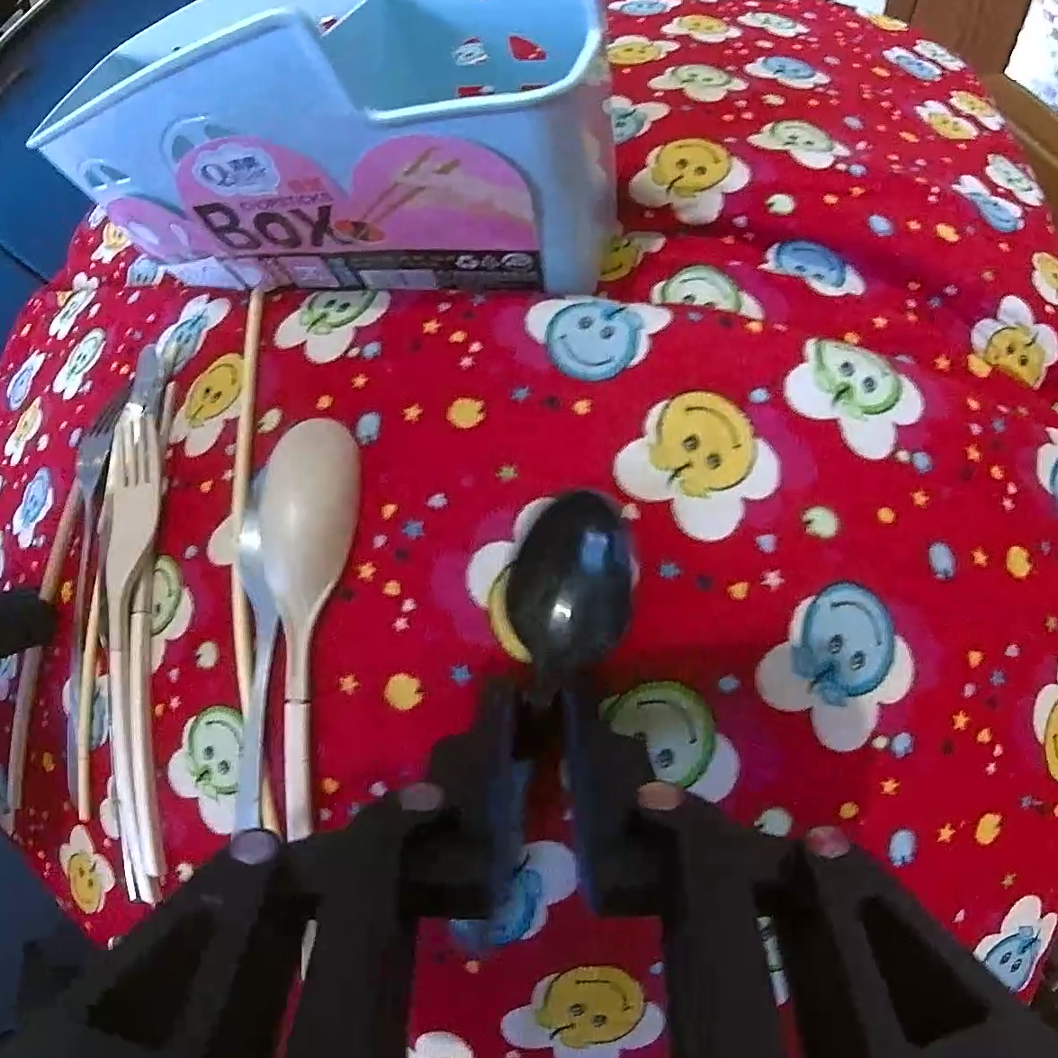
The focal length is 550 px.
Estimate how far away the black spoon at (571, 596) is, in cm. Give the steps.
True size ≈ 2.7 cm
Opposite edges: (506, 596), (630, 596)
Size in the image = 630 − 506 = 124 px
Depth = focal length × true size ÷ size in the image = 550 × 2.7 ÷ 124 = 12.0 cm
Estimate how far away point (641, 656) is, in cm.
12.2
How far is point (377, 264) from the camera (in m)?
0.151
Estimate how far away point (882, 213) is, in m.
0.138
